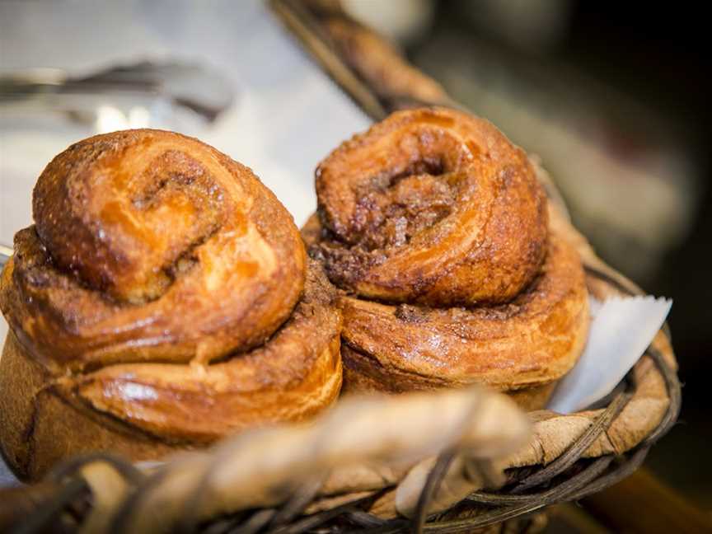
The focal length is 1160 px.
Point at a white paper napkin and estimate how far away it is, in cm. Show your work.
Pixel: (610, 348)
Edge pixels: (560, 411), (651, 297)
Apparent size = √((651 − 560)² + (411 − 297)²) = 146 px
Real size ≈ 4.5 cm
Depth = focal length × real size / apparent size = 1160 × 4.5 / 146 = 35.8 cm
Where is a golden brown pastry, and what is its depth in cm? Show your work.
Pixel: (446, 259)
Edge pixels: (364, 133), (540, 405)
Apparent size = √((540 − 364)² + (405 − 133)²) = 324 px
Real size ≈ 9.2 cm
Depth = focal length × real size / apparent size = 1160 × 9.2 / 324 = 32.9 cm
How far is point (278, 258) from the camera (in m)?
0.298
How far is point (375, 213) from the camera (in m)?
0.337
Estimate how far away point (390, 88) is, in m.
0.450
